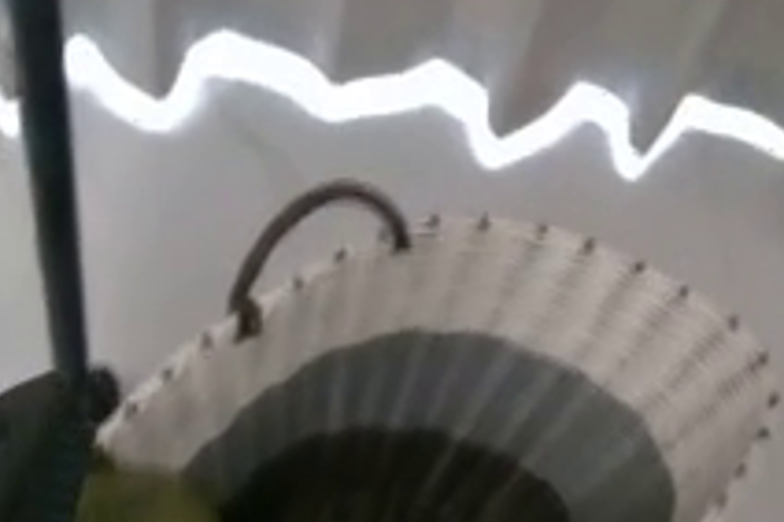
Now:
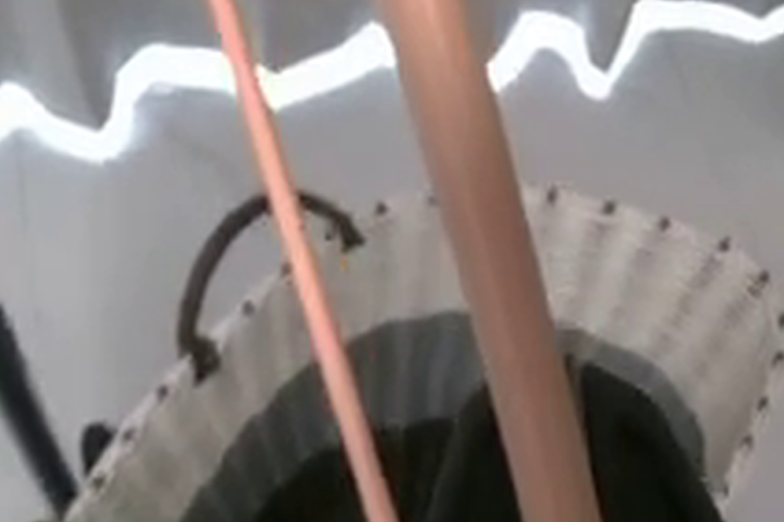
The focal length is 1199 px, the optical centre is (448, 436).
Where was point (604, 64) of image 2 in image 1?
[641, 149]
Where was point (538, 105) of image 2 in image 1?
[572, 172]
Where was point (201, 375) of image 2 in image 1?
[242, 335]
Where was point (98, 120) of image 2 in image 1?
[160, 92]
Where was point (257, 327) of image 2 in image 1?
[300, 303]
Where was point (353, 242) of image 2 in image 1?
[401, 246]
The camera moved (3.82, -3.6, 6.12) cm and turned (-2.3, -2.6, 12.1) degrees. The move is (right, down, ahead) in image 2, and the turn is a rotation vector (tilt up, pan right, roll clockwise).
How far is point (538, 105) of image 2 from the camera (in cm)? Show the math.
Same point in image 1: (572, 172)
Lens distortion: small
Without the rotation = (572, 172) rotated by (2.3, 2.6, -12.1) degrees = (564, 94)
Disparity in x = 564 − 538 = 26 px
Pixels from centre = 564 − 448 = 116 px
Depth = (focal length × move right − pixels from centre × move ahead) ÷ disparity = (1199 × 3.82 − 116 × 6.12) ÷ 26 = (4580.18 − 709.92) ÷ 26 = 3870.26 ÷ 26 = 148.9 cm
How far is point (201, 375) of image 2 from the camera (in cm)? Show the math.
Same point in image 1: (242, 335)
Lens distortion: small
Without the rotation = (242, 335) rotated by (2.3, 2.6, -12.1) degrees = (275, 327)
Disparity in x = 275 − 201 = 74 px
Pixels from centre = 275 − 448 = -173 px
Depth = (focal length × move right − pixels from centre × move ahead) ÷ disparity = (1199 × 3.82 − (-173) × 6.12) ÷ 74 = (4580.18 − (-1058.76)) ÷ 74 = 5638.94 ÷ 74 = 76.2 cm
